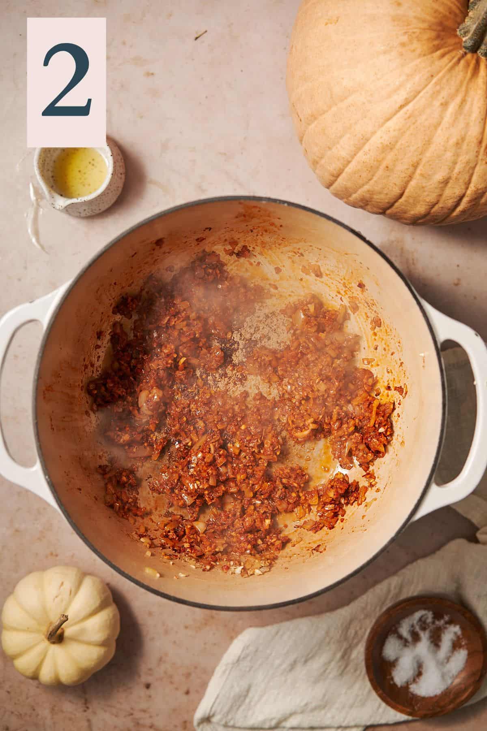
[request] Quick one: depth of the enamel interior of pot? Tell me briefly.
[reply] About 59.6 cm.
[request] how far away is the speckled ceramic cup from the camera in this shot
Tell me briefly.
[reply] 56.3 cm, roughly.
[request] Depth check: is the pot rim in front of the spot at (x=287, y=383) from the camera's point of view?
[reply] Yes
[request] Can you estimate how far the cooked onion mixture at (x=230, y=424) is from the spot at (x=275, y=23)? Tell me briefly.
[reply] ~28.5 cm
[request] The spot at (x=468, y=142) or the spot at (x=275, y=23), farther from camera? Tell me briefly.
[reply] The spot at (x=275, y=23) is further.
[request] what depth is the cooked onion mixture at
Tell me briefly.
[reply] About 59.6 cm from the camera.
